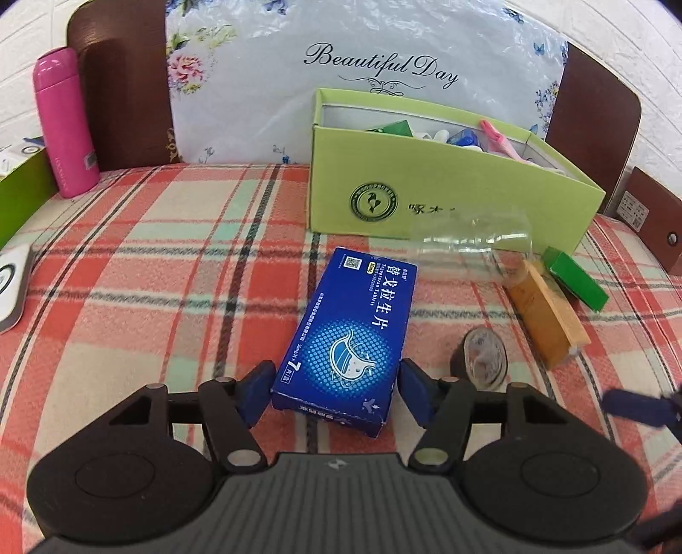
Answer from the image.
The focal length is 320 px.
* **the surface at 366,74 distance from lens:** 287 millimeters.
* **the surface at 243,370 depth from viewpoint:** 162 millimeters.
* **depth reading for the surface at 274,326:** 185 millimeters.
* **farther of the surface at 304,357 and the surface at 162,213:** The surface at 162,213.
* **the surface at 551,90 distance from viewpoint:** 283 millimeters.
* **the surface at 422,268 z distance from camera:** 233 millimeters.
